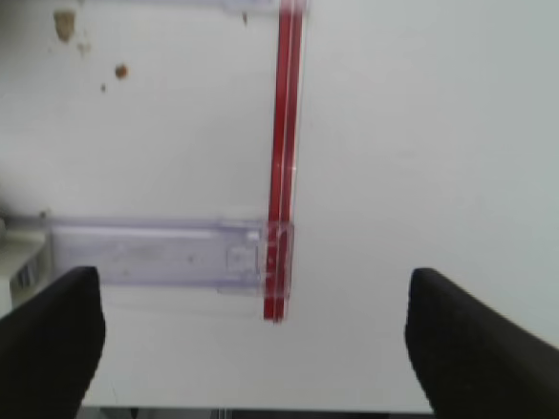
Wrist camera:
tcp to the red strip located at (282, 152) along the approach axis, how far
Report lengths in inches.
4.2in or so.
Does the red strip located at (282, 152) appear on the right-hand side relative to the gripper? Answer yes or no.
yes
